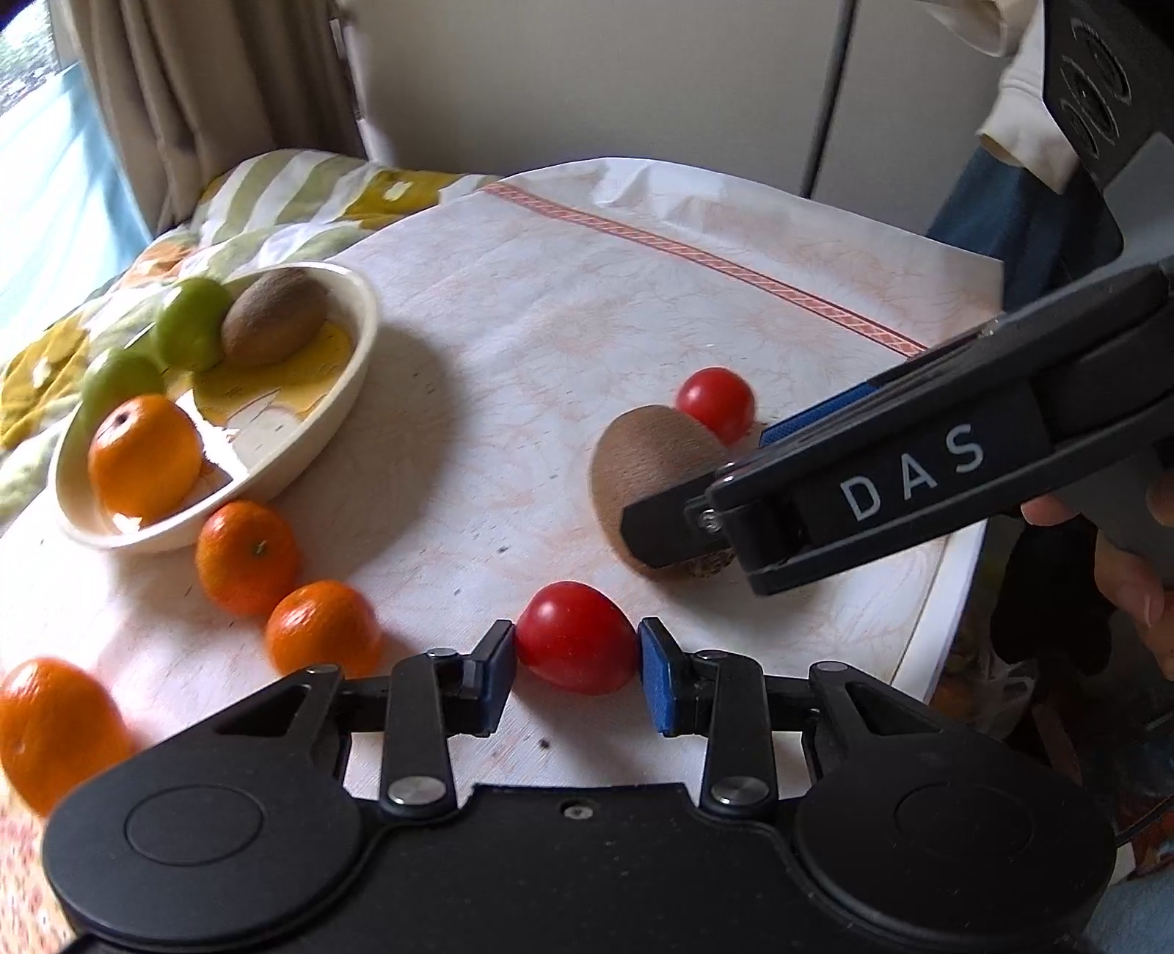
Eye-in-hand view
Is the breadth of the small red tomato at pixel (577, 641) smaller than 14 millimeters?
nope

